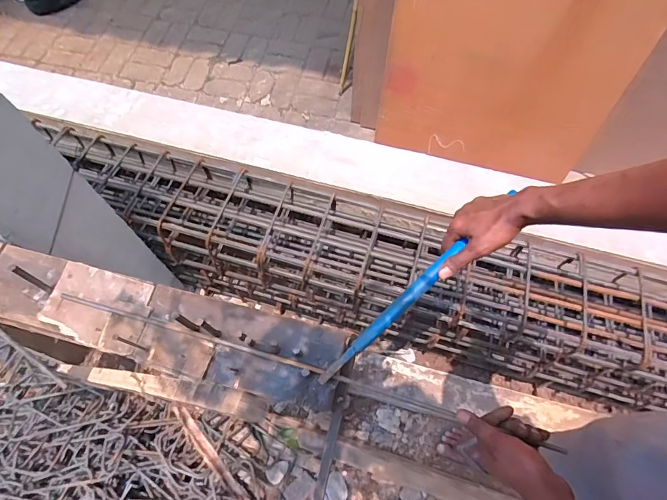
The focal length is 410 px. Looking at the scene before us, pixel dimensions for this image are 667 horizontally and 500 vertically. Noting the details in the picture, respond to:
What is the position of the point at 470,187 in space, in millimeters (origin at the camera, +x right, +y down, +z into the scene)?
(399, -180, 1197)

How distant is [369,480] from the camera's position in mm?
1245

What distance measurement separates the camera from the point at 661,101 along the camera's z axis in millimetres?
1463

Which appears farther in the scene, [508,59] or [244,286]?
[508,59]

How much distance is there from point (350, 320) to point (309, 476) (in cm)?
46.9

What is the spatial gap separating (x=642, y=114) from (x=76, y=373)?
7.159 ft

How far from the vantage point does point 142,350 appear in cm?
62.2

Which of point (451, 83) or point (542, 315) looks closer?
point (542, 315)

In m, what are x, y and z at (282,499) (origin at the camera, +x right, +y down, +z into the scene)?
(-0.149, 0.731, 1.207)

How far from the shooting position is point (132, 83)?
241.7 centimetres

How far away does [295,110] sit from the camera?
84.98 inches

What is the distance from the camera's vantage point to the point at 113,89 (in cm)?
144.5

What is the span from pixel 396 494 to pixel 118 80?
8.456ft

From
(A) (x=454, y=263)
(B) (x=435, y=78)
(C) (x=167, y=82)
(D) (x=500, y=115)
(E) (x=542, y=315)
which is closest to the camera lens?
(A) (x=454, y=263)

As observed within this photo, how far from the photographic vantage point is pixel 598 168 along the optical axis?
179.0 centimetres

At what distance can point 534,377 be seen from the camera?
4.084 feet

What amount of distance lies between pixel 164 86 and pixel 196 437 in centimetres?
217.7

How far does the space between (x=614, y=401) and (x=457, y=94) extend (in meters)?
1.132

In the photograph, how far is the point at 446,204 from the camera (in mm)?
1184

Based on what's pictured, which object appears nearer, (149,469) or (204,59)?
(149,469)

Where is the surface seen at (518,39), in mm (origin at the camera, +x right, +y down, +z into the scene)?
(648, -738, 1447)

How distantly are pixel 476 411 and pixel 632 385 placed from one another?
0.424m

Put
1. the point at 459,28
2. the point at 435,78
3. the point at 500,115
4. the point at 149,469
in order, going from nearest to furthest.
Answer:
1. the point at 149,469
2. the point at 459,28
3. the point at 435,78
4. the point at 500,115
